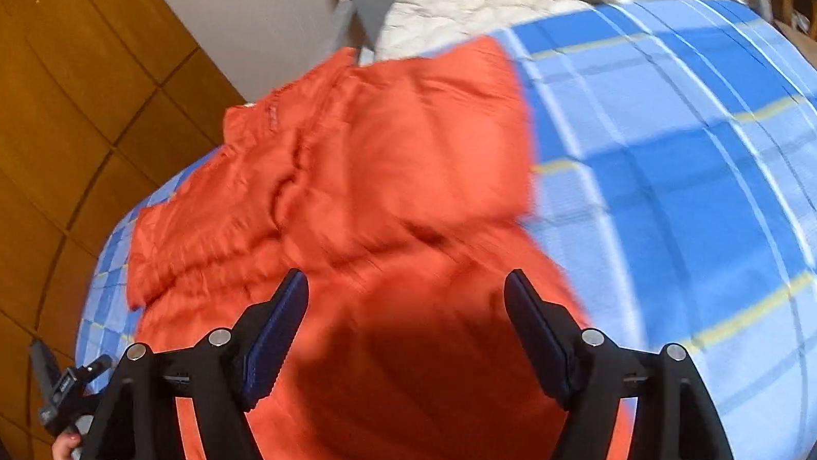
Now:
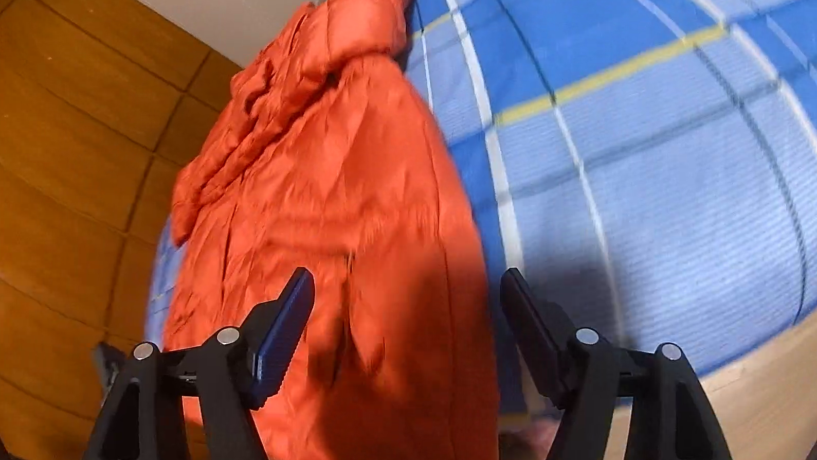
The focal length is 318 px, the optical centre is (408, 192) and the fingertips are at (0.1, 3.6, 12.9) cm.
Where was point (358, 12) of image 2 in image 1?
[487, 139]
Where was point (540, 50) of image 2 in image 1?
[695, 281]
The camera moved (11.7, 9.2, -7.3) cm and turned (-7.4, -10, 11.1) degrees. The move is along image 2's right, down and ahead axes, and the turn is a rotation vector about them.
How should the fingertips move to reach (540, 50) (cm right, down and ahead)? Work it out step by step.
Match in image 1: (695, 281)
Lens distortion: too large to triangulate
Depth by eye: about 18.2 cm
Right of the camera: about 8.7 cm
Down from the camera: about -9.4 cm
From the fingertips = (right, down, depth) - fingertips = (8.7, -9.4, 18.2) - (0.1, 3.6, 12.9) = (8.6, -13.0, 5.3) cm
Would closing now pinch that exact spot? no
